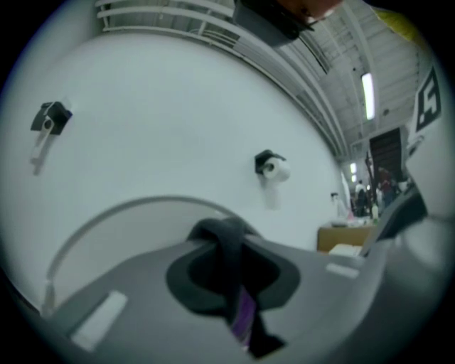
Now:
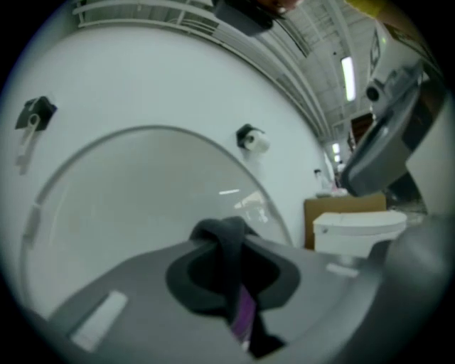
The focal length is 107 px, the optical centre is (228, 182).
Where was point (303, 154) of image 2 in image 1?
[320, 177]
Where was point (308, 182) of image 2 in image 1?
[324, 207]
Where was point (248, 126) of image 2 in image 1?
[268, 153]
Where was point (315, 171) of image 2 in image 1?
[331, 195]
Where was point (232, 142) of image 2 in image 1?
[249, 167]
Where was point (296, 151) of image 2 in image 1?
[314, 174]
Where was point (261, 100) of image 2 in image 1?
[282, 119]
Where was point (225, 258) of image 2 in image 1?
on the gripper
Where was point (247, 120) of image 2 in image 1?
[266, 145]
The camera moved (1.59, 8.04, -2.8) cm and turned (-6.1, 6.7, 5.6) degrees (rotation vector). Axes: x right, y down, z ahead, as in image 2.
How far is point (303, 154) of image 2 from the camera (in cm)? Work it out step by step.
Same point in image 1: (320, 177)
Lens distortion: too large to triangulate
Estimated depth ≈ 128.1 cm
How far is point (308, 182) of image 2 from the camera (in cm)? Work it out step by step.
Same point in image 1: (324, 207)
Lens distortion: too large to triangulate
Estimated depth ≈ 122.0 cm
